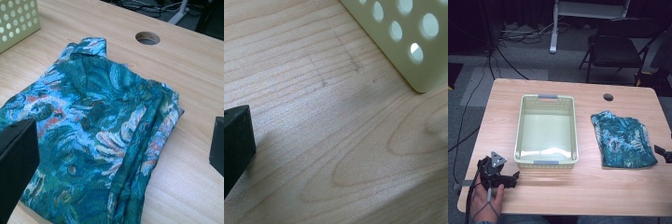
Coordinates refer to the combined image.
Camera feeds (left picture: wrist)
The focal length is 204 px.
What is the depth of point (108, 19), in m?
0.45
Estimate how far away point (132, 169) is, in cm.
20.5
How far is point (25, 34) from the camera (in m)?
0.38
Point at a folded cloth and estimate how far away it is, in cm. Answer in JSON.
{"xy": [93, 135], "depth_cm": 23.8}
